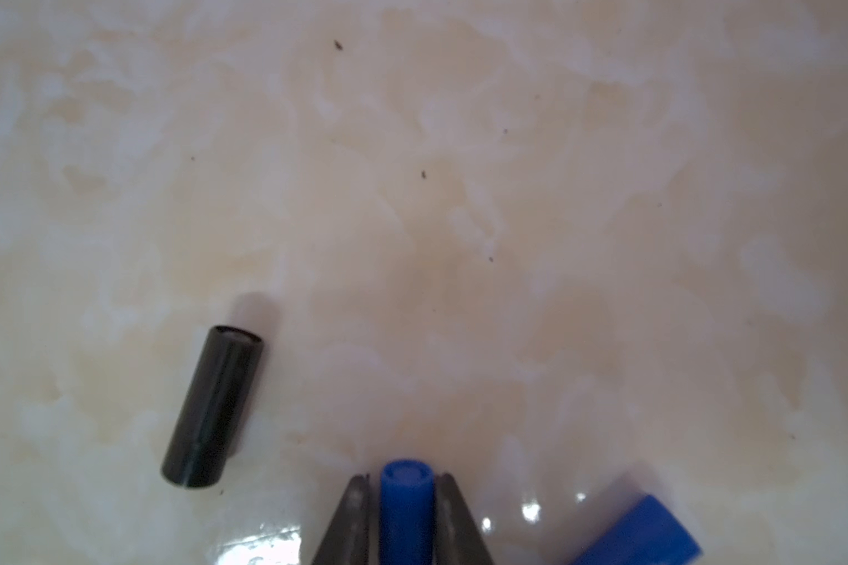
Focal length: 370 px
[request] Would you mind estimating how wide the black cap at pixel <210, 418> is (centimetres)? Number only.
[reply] 1.4
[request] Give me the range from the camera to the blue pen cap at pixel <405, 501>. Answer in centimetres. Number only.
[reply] 8.8
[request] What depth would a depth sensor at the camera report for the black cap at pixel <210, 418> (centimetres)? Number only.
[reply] 9.1
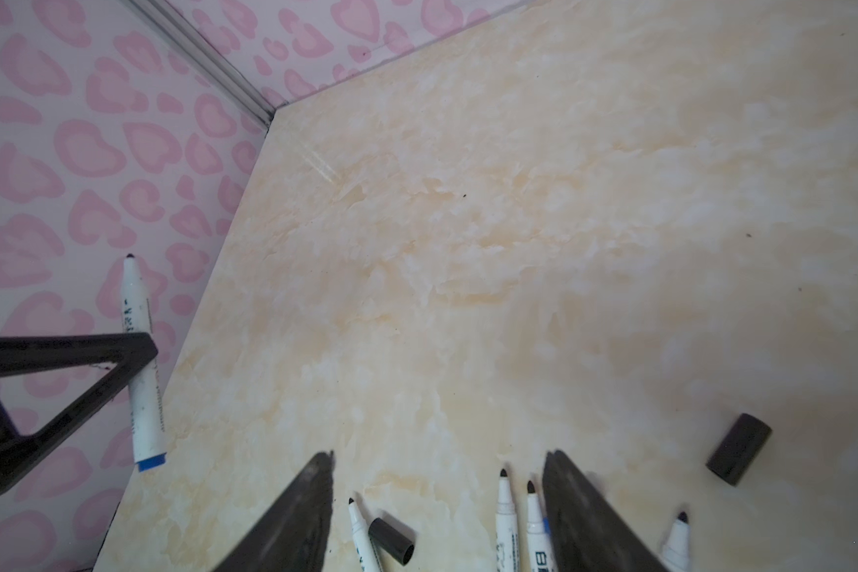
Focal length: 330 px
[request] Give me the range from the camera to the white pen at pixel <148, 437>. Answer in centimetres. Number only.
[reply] 18.8
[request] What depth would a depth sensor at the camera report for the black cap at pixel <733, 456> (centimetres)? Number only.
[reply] 17.2
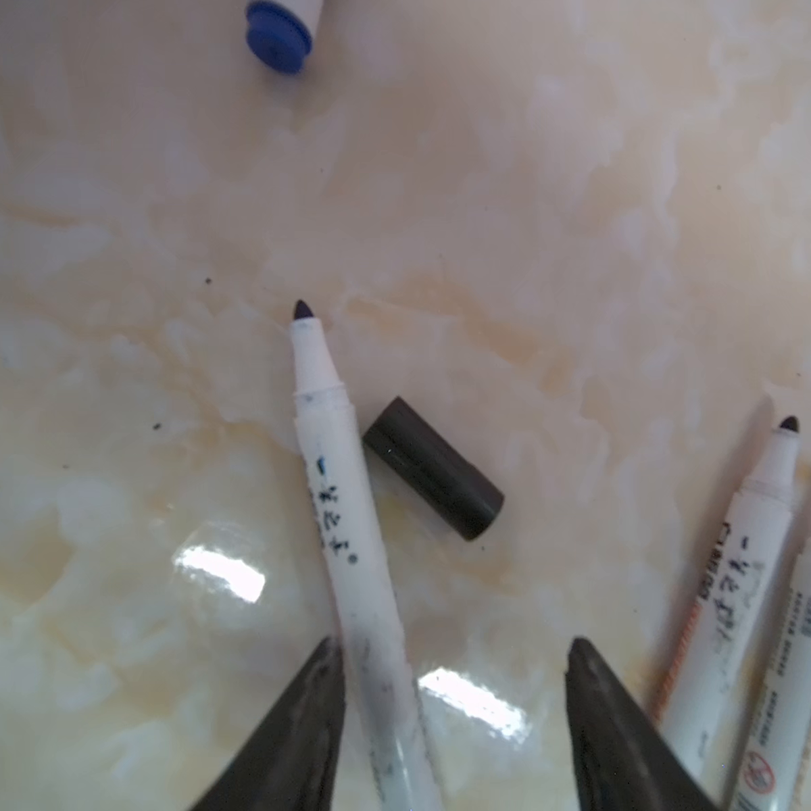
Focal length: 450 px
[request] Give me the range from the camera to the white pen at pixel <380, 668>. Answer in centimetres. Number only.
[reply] 10.1
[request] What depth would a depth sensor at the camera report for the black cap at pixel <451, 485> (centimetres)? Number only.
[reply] 10.3
